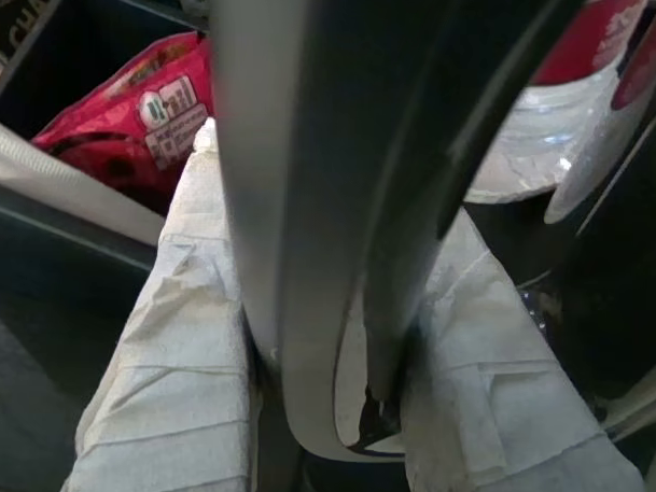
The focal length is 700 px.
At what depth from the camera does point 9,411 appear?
20.8cm

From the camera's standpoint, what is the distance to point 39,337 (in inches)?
8.66

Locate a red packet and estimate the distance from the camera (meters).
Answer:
[134, 124], 0.189 meters

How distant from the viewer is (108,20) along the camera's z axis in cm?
21.1

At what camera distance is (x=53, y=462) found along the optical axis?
20.3cm

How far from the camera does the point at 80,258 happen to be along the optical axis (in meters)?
0.173

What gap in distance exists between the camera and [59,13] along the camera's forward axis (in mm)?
201

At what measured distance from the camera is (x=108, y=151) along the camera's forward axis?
0.191 m

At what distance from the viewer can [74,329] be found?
0.221 metres
